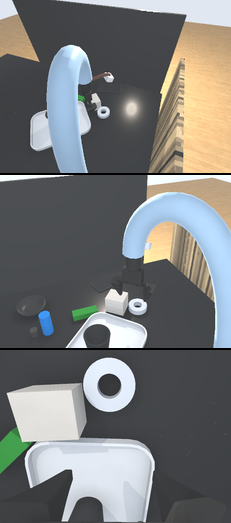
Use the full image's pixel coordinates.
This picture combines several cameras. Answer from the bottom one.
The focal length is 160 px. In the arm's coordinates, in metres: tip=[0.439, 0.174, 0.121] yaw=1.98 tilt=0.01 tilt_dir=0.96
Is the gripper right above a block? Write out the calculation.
Block: at (49, 412)
Spot straight below the gripper: (112, 430)
Gap right in the picture: about -0.071 m
Gap up in the picture: about 0.048 m
Picture right, in the arm's axes = (cos(yaw), sin(yaw)) = (cos(1.98), sin(1.98)) = (-0.398, 0.917)
Picture up, in the arm's axes = (-sin(yaw), cos(yaw)) = (-0.917, -0.398)
Move = gap right * picture right + gap up * picture up = -0.071 * (-0.398, 0.917) + 0.048 * (-0.917, -0.398) = (-0.016, -0.084) m
Goal = tip + move = (0.439, 0.174) + (-0.016, -0.084) = (0.423, 0.090) m
Length of the move = sqrt((-0.016)^2 + (-0.084)^2) = 0.086 m
Lined up (within 0.02 m)? 0.086 >= 0.02, so no
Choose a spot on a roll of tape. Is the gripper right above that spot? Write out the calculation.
Roll of tape: at (95, 390)
Spot straight below the gripper: (112, 430)
Gap right in the picture: about -0.024 m
Gap up in the picture: about 0.065 m
Picture right, in the arm's axes = (cos(yaw), sin(yaw)) = (cos(1.98), sin(1.98)) = (-0.398, 0.917)
Picture up, in the arm's axes = (-sin(yaw), cos(yaw)) = (-0.917, -0.398)
Move = gap right * picture right + gap up * picture up = -0.024 * (-0.398, 0.917) + 0.065 * (-0.917, -0.398) = (-0.050, -0.048) m
Goal = tip + move = (0.439, 0.174) + (-0.050, -0.048) = (0.389, 0.126) m
Length of the move = sqrt((-0.050)^2 + (-0.048)^2) = 0.069 m
Lined up (within 0.02 m)? 0.069 >= 0.02, so no
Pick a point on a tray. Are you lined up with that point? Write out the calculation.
Tray: at (98, 473)
Spot straight below the gripper: (112, 430)
Gap right in the picture: about -0.025 m
Gap up in the picture: about -0.083 m
Picture right, in the arm's axes = (cos(yaw), sin(yaw)) = (cos(1.98), sin(1.98)) = (-0.398, 0.917)
Picture up, in the arm's axes = (-sin(yaw), cos(yaw)) = (-0.917, -0.398)
Move = gap right * picture right + gap up * picture up = -0.025 * (-0.398, 0.917) + (-0.083) * (-0.917, -0.398) = (0.086, 0.010) m
Goal = tip + move = (0.439, 0.174) + (0.086, 0.010) = (0.525, 0.184) m
Length of the move = sqrt(0.086^2 + 0.010^2) = 0.087 m
Lined up (within 0.02 m)? 0.087 >= 0.02, so no
